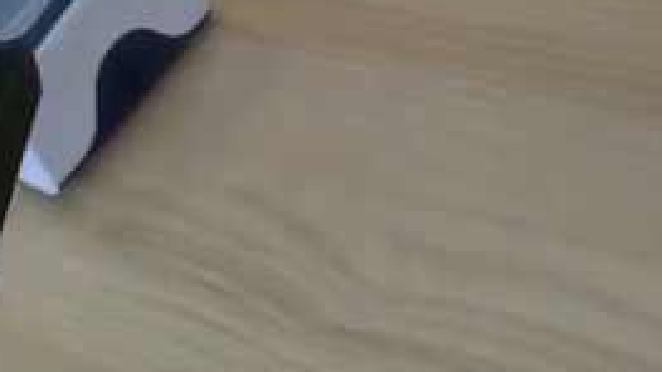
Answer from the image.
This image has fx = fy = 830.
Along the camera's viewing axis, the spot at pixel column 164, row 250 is 296 millimeters out.
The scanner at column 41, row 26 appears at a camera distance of 290 millimeters.
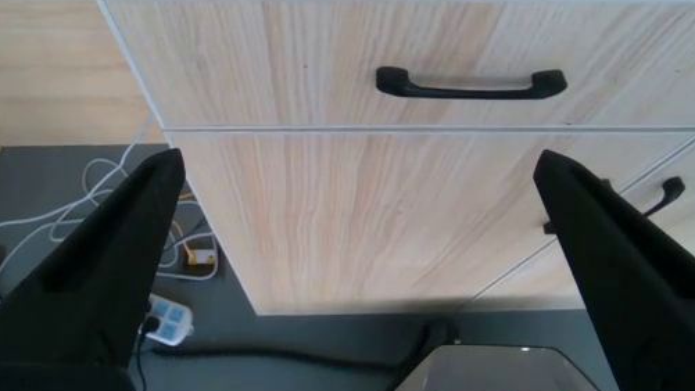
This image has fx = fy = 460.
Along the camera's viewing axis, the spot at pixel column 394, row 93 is 306 millimeters out.
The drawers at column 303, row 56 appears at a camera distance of 282 millimeters.
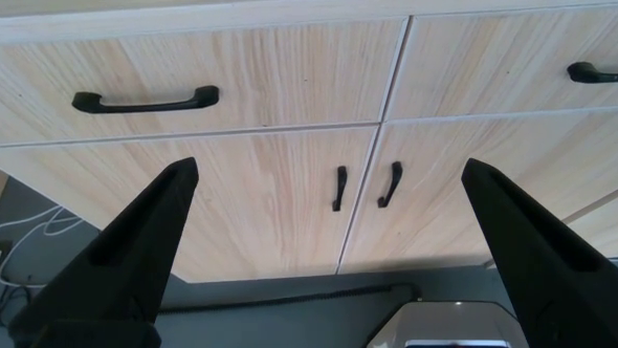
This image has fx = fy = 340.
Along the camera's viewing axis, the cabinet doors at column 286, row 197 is 522 millimeters out.
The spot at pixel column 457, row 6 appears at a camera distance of 257 millimeters.
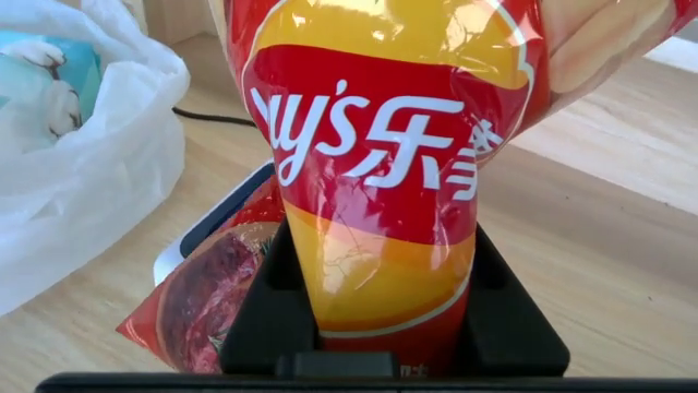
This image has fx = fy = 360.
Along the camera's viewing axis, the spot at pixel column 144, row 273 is 242 millimeters out.
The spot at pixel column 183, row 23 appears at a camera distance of 490 millimeters.
